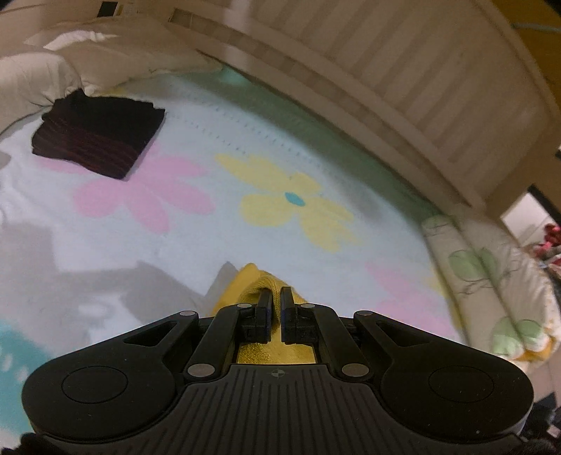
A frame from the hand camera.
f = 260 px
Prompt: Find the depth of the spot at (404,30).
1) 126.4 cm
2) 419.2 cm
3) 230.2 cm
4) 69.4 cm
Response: 4

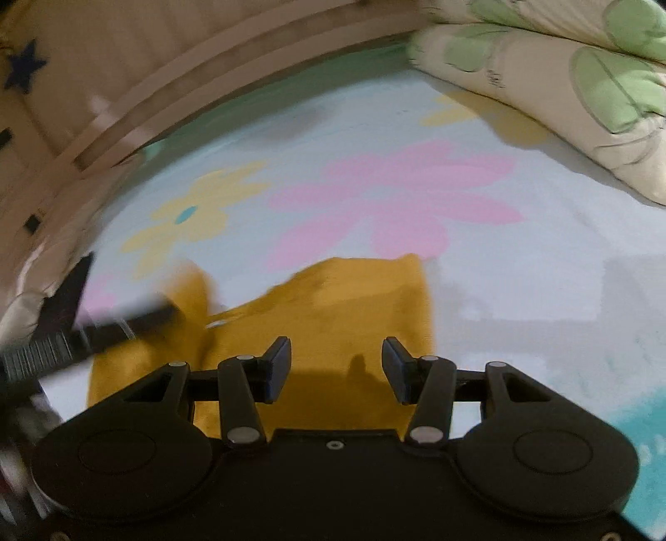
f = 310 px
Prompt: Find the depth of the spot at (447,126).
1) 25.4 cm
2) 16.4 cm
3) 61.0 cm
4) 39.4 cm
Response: 4

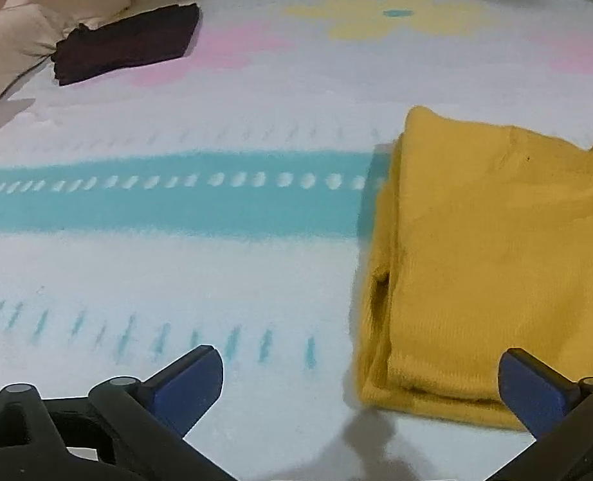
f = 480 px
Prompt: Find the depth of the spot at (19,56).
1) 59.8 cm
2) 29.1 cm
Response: 1

